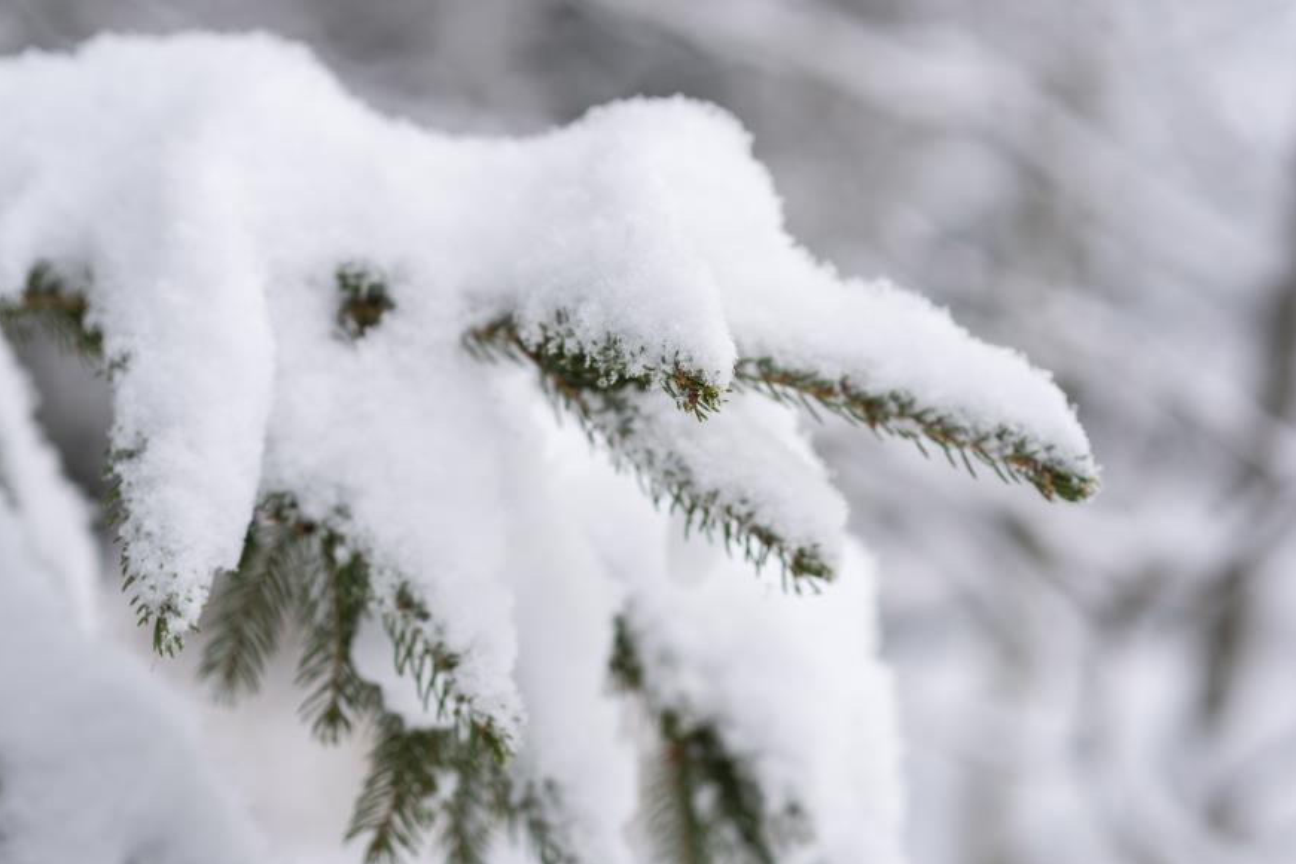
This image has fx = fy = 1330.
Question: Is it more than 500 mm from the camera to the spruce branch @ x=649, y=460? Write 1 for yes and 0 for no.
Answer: 0

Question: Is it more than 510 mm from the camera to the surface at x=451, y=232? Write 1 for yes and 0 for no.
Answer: 0

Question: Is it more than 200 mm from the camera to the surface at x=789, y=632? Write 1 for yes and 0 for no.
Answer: 1

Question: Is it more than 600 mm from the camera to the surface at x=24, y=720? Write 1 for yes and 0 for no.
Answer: 0

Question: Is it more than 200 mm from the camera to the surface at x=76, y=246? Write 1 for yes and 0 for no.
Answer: 1

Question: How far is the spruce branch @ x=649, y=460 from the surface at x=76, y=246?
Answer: 0.178 m

